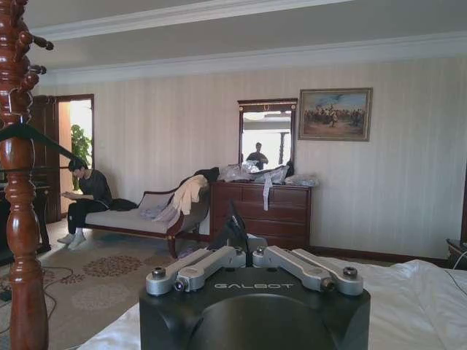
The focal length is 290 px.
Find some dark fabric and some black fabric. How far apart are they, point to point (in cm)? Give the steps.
Dark fabric: pixel (95, 186), depth: about 381.3 cm
Black fabric: pixel (120, 204), depth: about 416.9 cm
Offset across the image: about 34.8 cm
Depth offset = 416.9 - 381.3 = 35.6 cm
Total distance = sqrt(offset across the image^2 + depth offset^2) = sqrt(34.8^2 + 35.6^2) = 49.8 cm
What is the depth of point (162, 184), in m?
4.196
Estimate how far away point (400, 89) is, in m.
3.183
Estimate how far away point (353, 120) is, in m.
3.342
